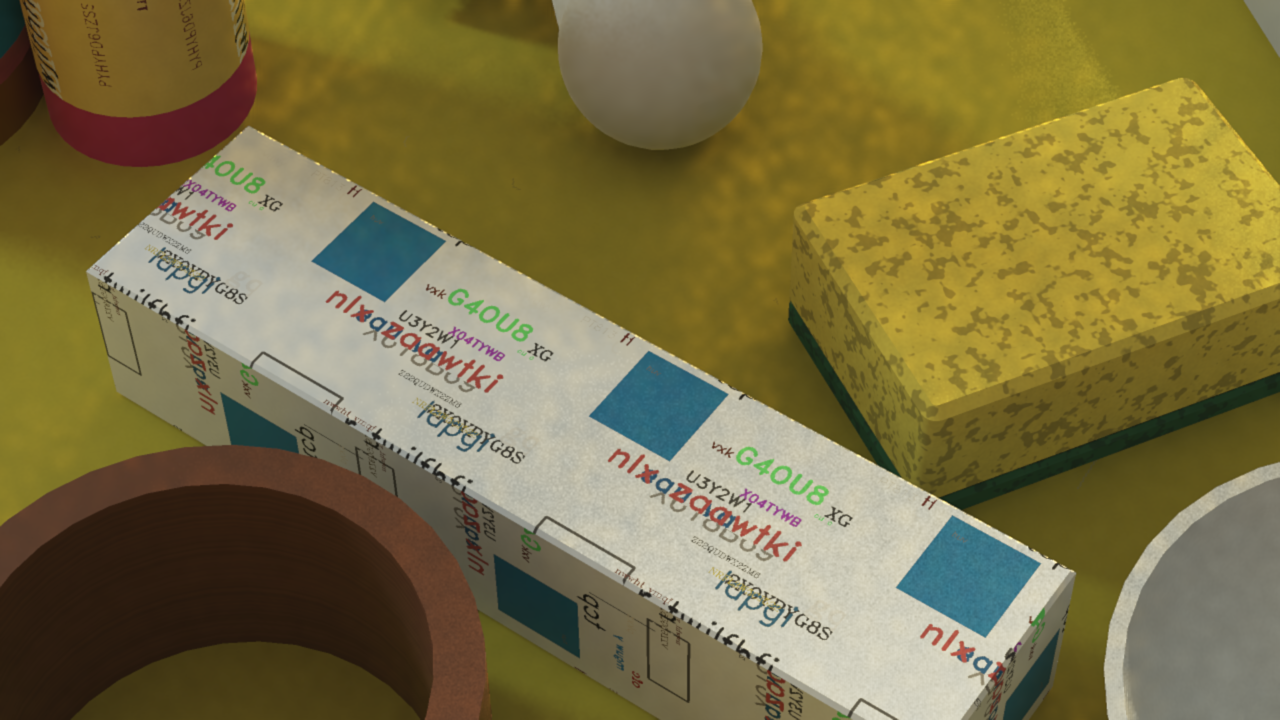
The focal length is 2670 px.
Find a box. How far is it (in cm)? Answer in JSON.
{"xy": [570, 461], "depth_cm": 46.5}
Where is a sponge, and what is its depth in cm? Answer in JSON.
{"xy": [1046, 294], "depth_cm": 49.3}
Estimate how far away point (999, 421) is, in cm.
48.5
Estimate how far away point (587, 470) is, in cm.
46.4
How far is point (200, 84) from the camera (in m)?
0.551
